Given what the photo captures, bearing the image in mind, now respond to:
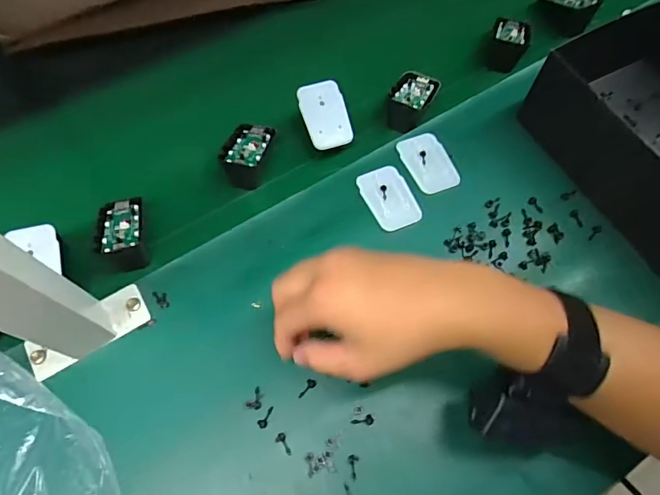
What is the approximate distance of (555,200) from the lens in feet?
1.472

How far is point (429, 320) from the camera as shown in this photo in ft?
0.905

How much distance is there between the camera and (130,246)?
39.2 centimetres

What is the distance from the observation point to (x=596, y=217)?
434 mm

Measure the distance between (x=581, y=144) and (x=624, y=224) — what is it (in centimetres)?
9.3

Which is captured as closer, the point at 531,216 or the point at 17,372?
the point at 17,372

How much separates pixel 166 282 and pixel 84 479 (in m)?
0.163

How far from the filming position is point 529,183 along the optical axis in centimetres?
45.2

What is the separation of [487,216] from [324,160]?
0.174 m

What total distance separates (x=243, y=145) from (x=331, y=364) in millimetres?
250

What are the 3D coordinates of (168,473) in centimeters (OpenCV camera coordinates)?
(-12.1, 16.9, 33.4)

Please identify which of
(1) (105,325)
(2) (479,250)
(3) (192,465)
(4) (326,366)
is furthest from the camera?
(2) (479,250)

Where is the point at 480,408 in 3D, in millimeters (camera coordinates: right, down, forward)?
(99, 105, 292)

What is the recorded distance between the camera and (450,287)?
289 mm

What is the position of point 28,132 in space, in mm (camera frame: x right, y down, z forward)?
(-337, -128, 496)

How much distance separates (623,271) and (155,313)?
17.42 inches

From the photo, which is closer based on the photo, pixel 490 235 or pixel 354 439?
pixel 354 439

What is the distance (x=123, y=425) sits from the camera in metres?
0.341

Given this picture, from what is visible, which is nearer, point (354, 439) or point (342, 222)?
point (354, 439)

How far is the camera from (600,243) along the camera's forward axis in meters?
0.422

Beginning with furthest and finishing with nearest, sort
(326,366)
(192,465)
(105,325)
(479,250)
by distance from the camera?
(479,250) > (105,325) > (192,465) > (326,366)

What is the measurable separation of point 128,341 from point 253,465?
0.481ft

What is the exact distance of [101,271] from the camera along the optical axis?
1.329 ft
